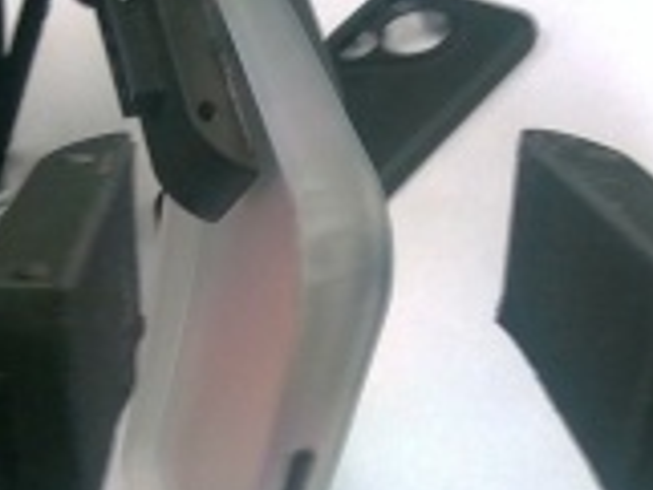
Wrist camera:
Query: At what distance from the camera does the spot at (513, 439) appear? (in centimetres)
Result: It's roughly 25.9 centimeters from the lens.
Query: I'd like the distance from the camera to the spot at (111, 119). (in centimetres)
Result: Roughly 39.8 centimeters.
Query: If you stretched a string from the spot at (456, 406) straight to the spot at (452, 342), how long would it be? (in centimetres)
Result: I'd say 2.3 centimeters.
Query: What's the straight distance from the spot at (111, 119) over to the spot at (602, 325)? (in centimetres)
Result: ~33.9 centimeters
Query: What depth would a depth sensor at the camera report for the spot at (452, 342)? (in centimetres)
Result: Roughly 28.4 centimeters.
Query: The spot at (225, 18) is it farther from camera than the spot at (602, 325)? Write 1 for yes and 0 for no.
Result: 1
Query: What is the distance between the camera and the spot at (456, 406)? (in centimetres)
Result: The spot at (456, 406) sits about 26.9 centimeters away.
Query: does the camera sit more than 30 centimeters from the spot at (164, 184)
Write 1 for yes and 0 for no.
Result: 0
